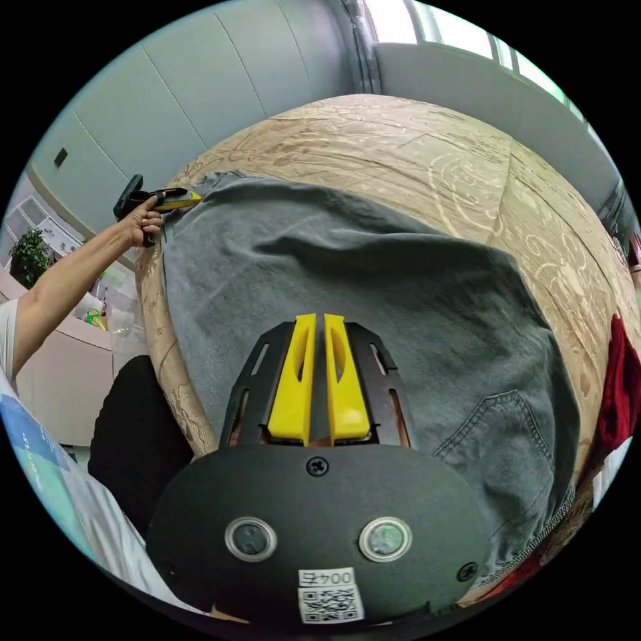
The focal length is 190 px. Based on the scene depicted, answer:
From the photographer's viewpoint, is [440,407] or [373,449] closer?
[373,449]

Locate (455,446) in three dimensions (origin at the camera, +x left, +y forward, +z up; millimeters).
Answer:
(-120, 121, -109)

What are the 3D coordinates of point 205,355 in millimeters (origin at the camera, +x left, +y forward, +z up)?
(140, 195, -35)

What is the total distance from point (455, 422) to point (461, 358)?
59mm

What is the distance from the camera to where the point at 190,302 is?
0.769 ft

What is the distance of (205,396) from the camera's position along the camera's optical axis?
0.577ft

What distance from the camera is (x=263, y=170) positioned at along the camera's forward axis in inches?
13.68

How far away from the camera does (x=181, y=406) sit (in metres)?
0.187

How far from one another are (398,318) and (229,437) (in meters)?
0.163

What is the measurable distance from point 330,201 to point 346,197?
0.081 feet

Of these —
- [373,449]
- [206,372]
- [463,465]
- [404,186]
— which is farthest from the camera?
[404,186]

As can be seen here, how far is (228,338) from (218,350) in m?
0.019

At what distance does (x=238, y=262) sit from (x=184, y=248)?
0.175 m

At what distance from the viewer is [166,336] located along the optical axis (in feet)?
0.739

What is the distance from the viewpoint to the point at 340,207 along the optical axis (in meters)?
0.225

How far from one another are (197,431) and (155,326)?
19.0 cm

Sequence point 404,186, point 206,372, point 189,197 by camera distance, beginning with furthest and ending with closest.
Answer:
point 189,197
point 404,186
point 206,372

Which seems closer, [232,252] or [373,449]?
[373,449]

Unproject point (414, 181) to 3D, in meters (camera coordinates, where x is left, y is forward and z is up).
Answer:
(-0.164, 0.247, 0.254)

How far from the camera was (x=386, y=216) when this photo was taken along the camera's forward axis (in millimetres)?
198

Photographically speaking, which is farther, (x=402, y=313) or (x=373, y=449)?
(x=402, y=313)

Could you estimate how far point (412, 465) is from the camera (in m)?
0.043

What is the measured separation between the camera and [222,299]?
0.731 feet
